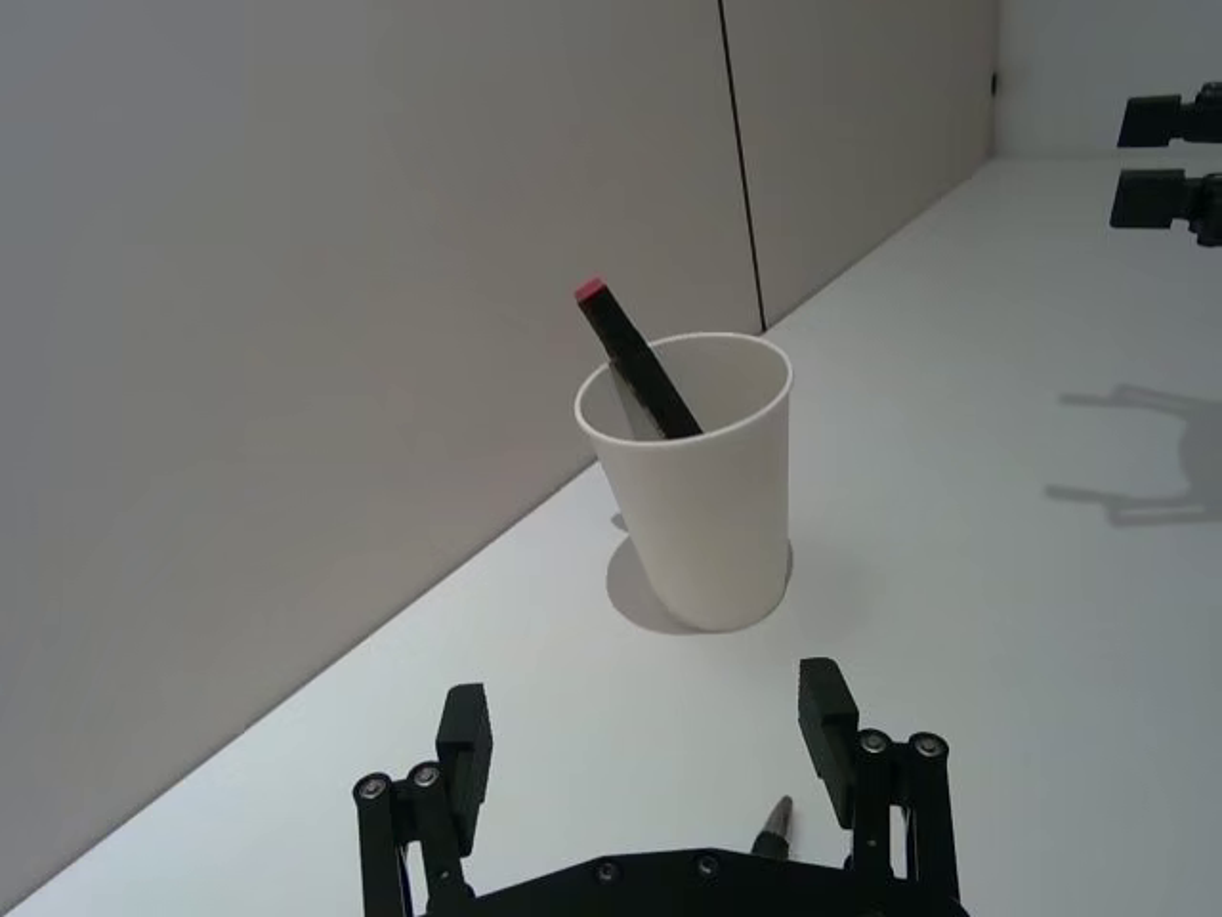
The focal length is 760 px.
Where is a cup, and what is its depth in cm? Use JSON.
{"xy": [701, 501], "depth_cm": 29.1}
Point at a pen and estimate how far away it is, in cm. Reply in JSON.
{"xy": [631, 354], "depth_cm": 32.2}
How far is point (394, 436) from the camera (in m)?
0.373
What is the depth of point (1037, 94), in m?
0.722
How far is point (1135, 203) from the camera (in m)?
0.259
